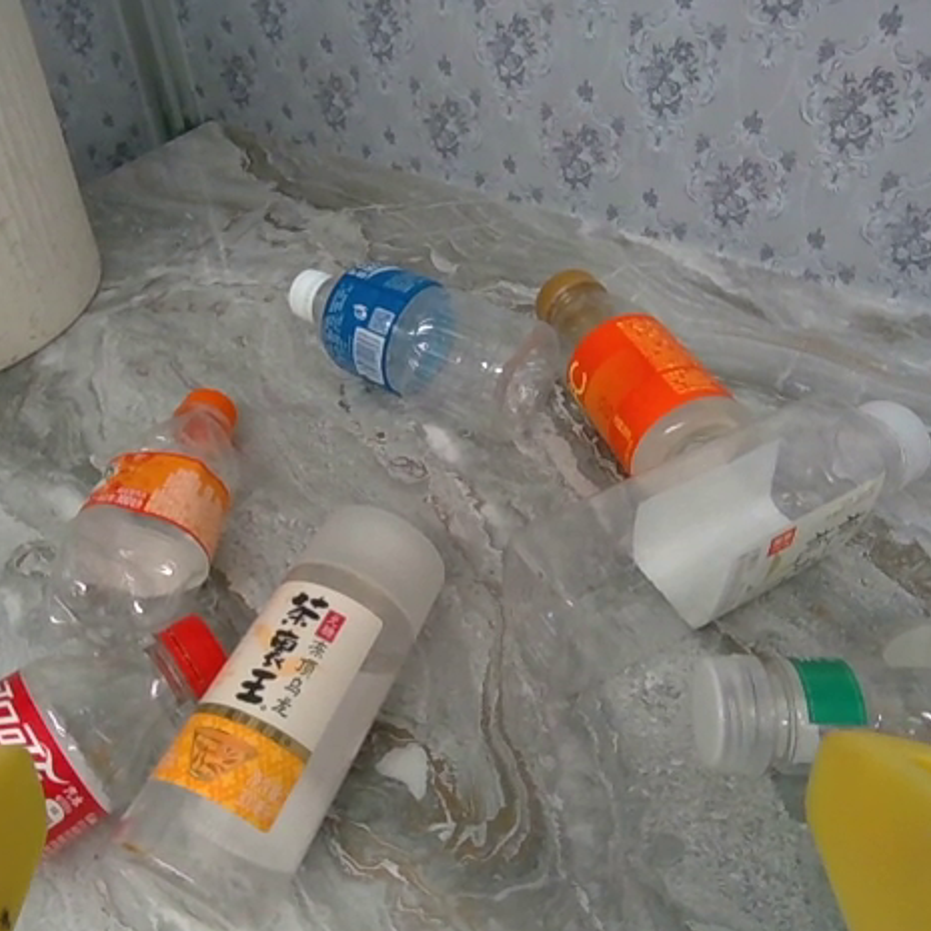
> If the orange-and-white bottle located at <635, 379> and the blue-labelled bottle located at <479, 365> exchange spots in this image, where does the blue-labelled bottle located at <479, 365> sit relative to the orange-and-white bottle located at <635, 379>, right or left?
right
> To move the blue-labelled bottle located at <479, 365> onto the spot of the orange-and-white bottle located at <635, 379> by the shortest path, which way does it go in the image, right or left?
right
